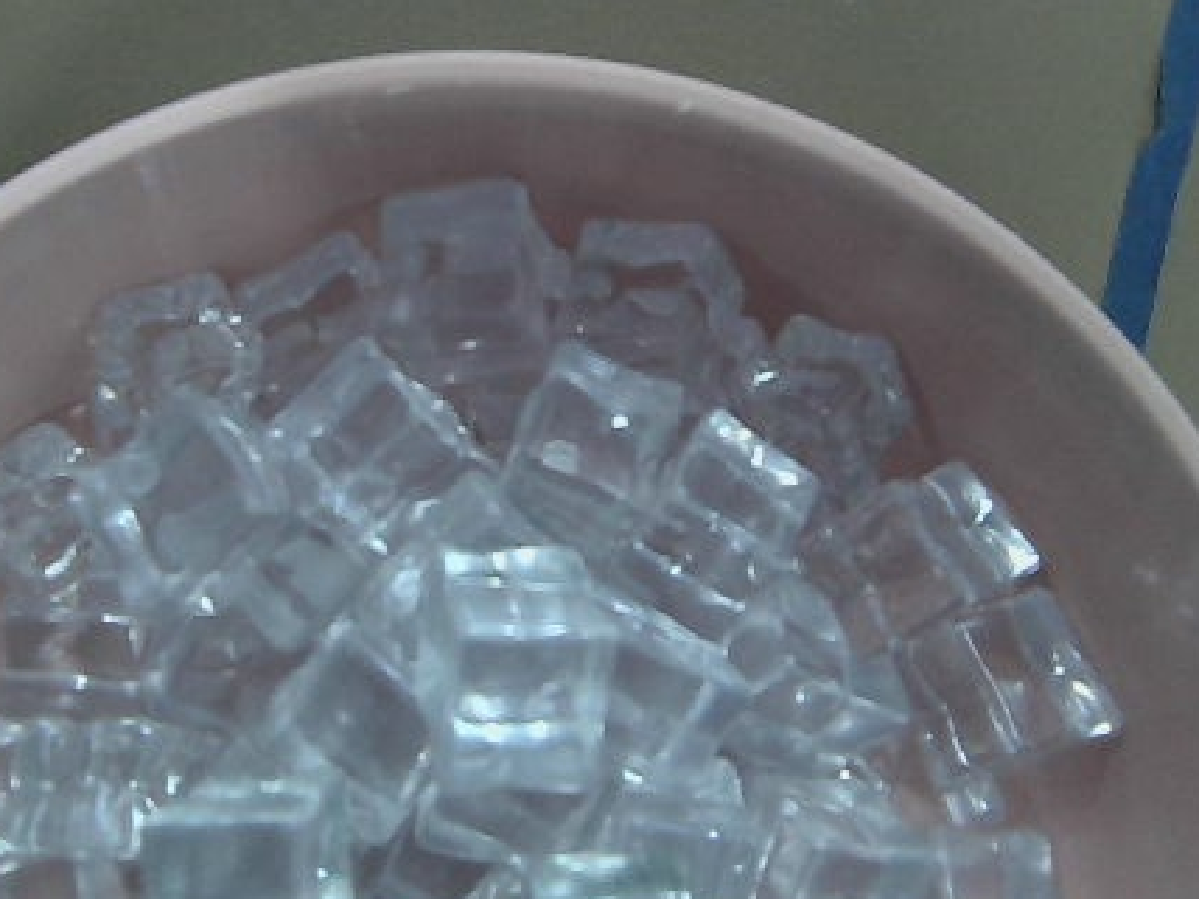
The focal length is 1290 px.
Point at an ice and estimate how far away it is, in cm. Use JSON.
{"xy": [247, 858], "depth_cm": 15.9}
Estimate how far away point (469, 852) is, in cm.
18.8
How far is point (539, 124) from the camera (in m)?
0.160
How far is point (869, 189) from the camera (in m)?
0.148
